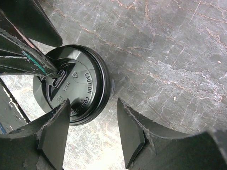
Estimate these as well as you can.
distance from fingertips to the lid seen at (84, 88), in cm? Return JSON.
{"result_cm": 1.6}
